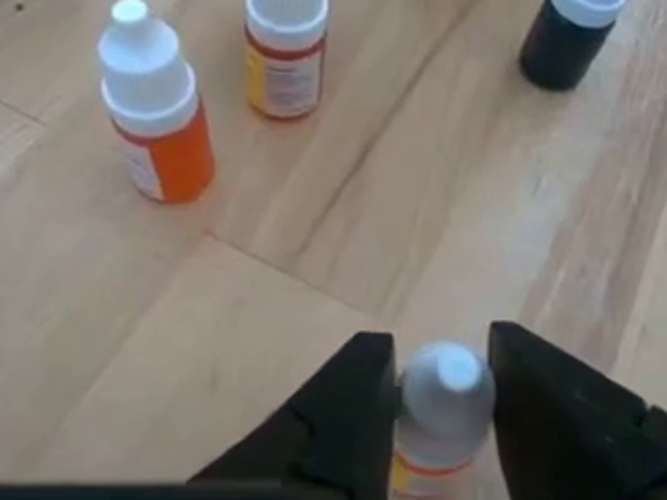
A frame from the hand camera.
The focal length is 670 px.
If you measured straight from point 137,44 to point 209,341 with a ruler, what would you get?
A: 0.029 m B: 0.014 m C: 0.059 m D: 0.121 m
C
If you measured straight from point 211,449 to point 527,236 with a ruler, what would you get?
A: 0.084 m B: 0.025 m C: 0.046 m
A
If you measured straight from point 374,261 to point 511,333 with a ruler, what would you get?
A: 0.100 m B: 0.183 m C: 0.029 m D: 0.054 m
D
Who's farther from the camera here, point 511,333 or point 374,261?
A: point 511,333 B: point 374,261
B
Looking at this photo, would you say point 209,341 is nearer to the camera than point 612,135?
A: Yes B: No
A
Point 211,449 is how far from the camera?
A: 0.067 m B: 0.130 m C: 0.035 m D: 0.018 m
B
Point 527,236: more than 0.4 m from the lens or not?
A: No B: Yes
A
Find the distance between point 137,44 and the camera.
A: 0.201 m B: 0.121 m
B
